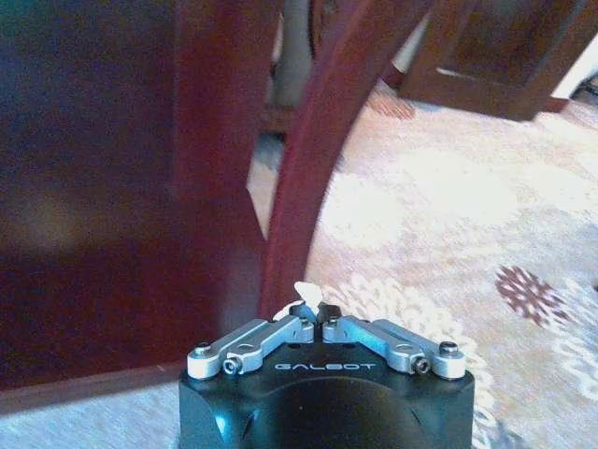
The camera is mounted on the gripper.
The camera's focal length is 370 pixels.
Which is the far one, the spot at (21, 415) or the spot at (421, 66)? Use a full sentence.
Measured from the camera, the farther of the spot at (21, 415) and the spot at (421, 66) is the spot at (421, 66).
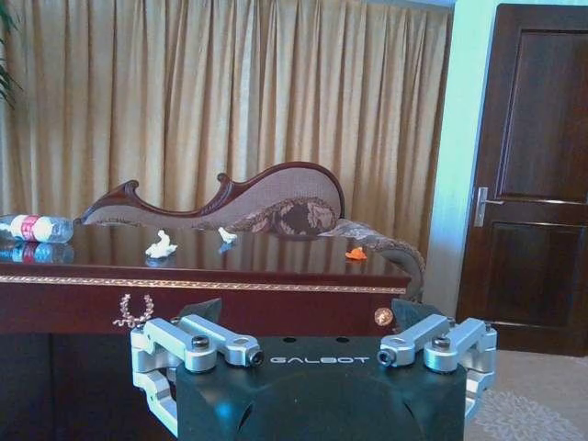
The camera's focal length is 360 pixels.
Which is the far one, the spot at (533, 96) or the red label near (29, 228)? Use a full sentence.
Measured from the camera, the farther of the spot at (533, 96) and the red label near (29, 228) is the spot at (533, 96).
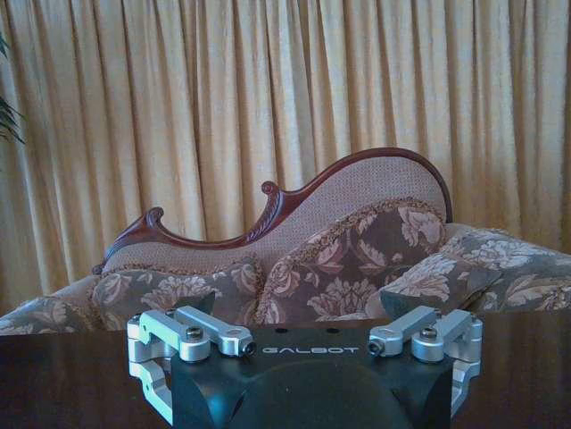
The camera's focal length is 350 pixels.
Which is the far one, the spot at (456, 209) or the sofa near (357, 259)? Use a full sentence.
Measured from the camera, the farther of the spot at (456, 209) and the sofa near (357, 259) is the spot at (456, 209).
